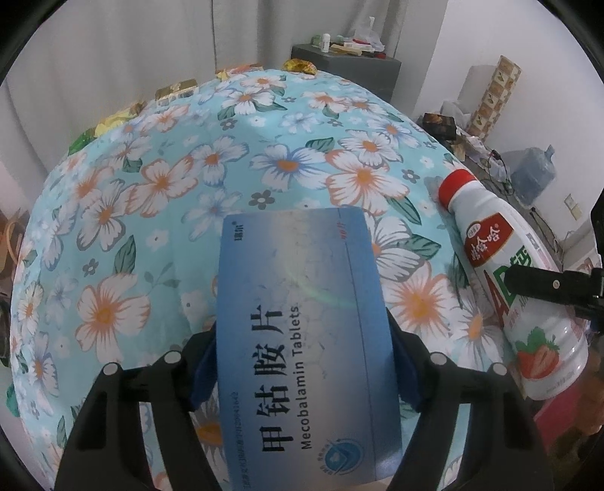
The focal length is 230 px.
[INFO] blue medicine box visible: true
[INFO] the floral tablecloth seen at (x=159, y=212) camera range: 15.6 cm
